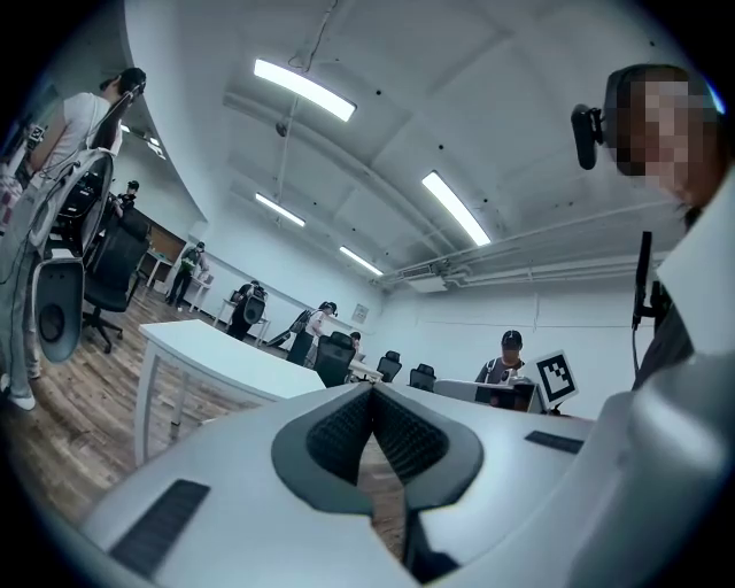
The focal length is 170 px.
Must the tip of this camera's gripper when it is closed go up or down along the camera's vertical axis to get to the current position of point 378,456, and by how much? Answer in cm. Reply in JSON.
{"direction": "down", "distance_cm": 161.3}

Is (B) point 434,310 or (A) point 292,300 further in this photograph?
(A) point 292,300

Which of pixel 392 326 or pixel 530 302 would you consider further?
pixel 392 326

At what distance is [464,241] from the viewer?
315.4cm

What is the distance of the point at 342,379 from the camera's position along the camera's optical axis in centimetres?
208.5

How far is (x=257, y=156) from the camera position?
2.689 m

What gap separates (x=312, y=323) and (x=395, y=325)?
2682mm

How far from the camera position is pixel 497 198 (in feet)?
6.959

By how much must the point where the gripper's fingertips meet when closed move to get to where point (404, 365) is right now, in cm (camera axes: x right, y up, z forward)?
(79.6, -156.5, 373.9)

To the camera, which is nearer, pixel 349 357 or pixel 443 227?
pixel 349 357

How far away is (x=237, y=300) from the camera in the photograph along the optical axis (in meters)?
2.896

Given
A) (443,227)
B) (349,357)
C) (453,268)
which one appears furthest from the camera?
(453,268)

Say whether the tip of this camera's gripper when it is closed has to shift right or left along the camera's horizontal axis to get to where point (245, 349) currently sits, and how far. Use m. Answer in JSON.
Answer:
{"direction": "left", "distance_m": 0.764}

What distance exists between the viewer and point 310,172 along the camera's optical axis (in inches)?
113.83

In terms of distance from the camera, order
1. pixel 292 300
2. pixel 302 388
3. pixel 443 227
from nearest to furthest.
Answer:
pixel 302 388
pixel 443 227
pixel 292 300

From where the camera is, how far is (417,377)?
117.98 inches

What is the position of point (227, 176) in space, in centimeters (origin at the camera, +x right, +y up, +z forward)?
(-345.8, 292.7, 302.8)

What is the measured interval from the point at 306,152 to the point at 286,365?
339.2 cm

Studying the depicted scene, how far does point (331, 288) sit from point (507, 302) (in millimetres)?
4380

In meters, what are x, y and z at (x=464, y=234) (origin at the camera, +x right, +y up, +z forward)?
(1.806, 1.179, 3.000)

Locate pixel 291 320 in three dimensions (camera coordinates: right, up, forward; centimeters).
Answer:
(-220.0, -69.0, 458.2)

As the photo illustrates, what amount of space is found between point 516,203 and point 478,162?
89.9cm

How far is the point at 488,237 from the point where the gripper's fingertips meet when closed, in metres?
2.538

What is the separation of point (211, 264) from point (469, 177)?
5926mm

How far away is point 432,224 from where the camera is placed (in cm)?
297.6

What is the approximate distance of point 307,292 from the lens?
15.752 feet

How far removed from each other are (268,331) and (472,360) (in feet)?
15.787
